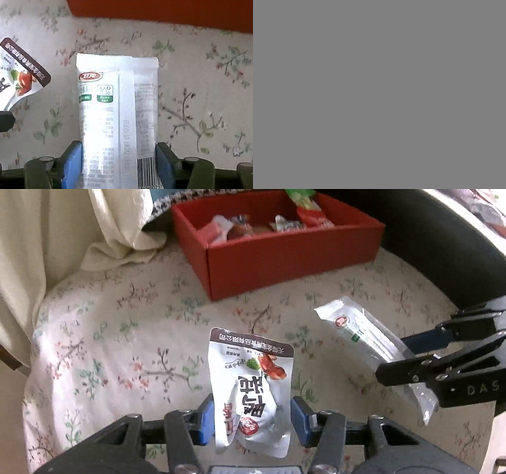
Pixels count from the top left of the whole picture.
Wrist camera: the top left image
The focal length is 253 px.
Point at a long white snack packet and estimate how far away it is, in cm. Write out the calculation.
Location: (117, 118)
Endpoints: (80, 135), (157, 137)
Size in pixels = sqrt((157 - 80)^2 + (137 - 135)^2) = 77 px
Actual size ≈ 4.4 cm
Depth = focal length * actual size / size in pixels = 253 * 4.4 / 77 = 14.5 cm
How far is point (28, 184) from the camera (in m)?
0.07
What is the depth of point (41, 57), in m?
0.27
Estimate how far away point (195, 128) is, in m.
0.20
